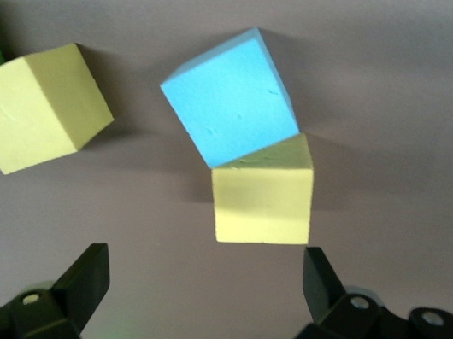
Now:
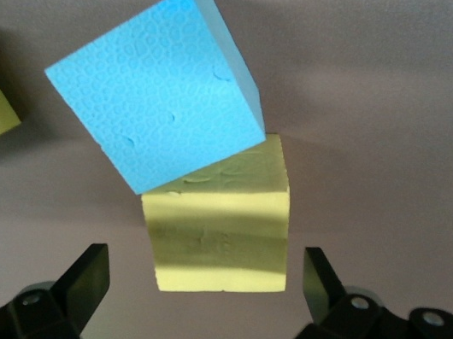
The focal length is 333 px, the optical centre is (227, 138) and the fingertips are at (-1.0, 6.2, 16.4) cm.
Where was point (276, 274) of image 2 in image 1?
[302, 230]
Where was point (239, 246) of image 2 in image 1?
[276, 208]
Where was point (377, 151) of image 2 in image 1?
[379, 147]
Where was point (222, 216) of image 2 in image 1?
[266, 185]
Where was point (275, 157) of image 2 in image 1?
[302, 148]
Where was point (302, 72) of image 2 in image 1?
[323, 86]
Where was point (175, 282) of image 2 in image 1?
[229, 234]
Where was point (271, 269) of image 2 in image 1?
[298, 226]
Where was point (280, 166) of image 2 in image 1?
[306, 153]
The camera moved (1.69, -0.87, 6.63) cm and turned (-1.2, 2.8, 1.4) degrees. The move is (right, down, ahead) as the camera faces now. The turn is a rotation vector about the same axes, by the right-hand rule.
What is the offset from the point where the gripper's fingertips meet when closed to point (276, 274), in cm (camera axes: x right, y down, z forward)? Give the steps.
Same point in image 1: (302, 230)
Lens distortion: small
Corrected for the turn = (302, 230) rotated by (1.2, -2.8, -1.4) degrees = (287, 220)
Shift in y = 220 - 274 = -54 px
Pixels from centre = 220 - 138 = 82 px
Depth = (focal length * move down - pixels from centre * move ahead) / shift = (333 * (-0.87) - 82 * 6.63) / (-54) = (-289.71 - 543.66) / (-54) = -833.37 / (-54) = 15.4 cm
Right of the camera = (x - centre x) * depth / focal length = (276 - 227) * 15.4 / 333 = 2.3 cm
Down from the camera = (y - centre y) * depth / focal length = (274 - 138) * 15.4 / 333 = 6.3 cm
Offset = (right, down, depth) - fingertips = (2.3, 6.3, 15.4) - (-1.0, 6.2, 16.4) = (3.3, 0.1, -1.0) cm
Between the fingers? maybe
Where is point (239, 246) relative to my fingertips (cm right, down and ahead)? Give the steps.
Same point in image 1: (276, 208)
Lens distortion: small
Corrected for the turn = (276, 208) rotated by (1.2, -2.8, -1.4) degrees = (261, 199)
Shift in y = 199 - 246 = -47 px
Pixels from centre = 199 - 138 = 61 px
Depth = (focal length * move down - pixels from centre * move ahead) / shift = (333 * (-0.87) - 61 * 6.63) / (-47) = (-289.71 - 404.43) / (-47) = -694.14 / (-47) = 14.8 cm
Right of the camera = (x - centre x) * depth / focal length = (239 - 227) * 14.8 / 333 = 0.5 cm
Down from the camera = (y - centre y) * depth / focal length = (246 - 138) * 14.8 / 333 = 4.8 cm
Offset = (right, down, depth) - fingertips = (0.5, 4.8, 14.8) - (-1.0, 6.2, 16.4) = (1.5, -1.4, -1.6) cm
Between the fingers? maybe
